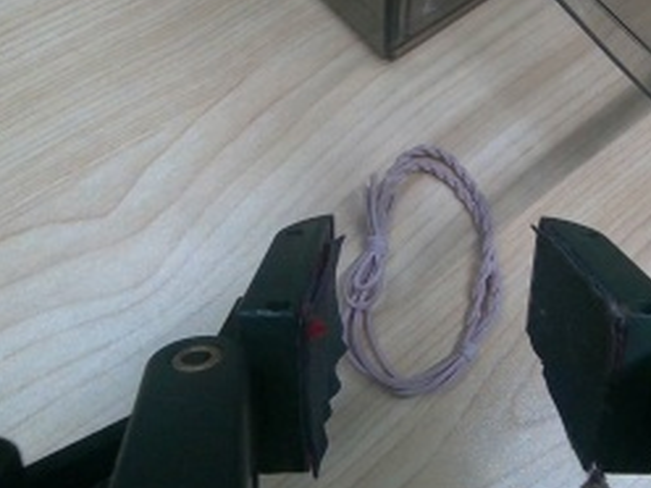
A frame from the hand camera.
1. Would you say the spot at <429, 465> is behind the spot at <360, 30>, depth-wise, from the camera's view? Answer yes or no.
no
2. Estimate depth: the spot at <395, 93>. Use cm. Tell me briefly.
I'd estimate 18.1 centimetres.
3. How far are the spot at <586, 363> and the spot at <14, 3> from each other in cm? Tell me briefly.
It's about 21.3 centimetres.
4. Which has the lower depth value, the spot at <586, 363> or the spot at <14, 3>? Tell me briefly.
The spot at <586, 363>, I think.
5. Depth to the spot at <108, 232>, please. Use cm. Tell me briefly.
It's 17.1 centimetres away.
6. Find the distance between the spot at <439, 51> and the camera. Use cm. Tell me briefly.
18.5 centimetres, roughly.
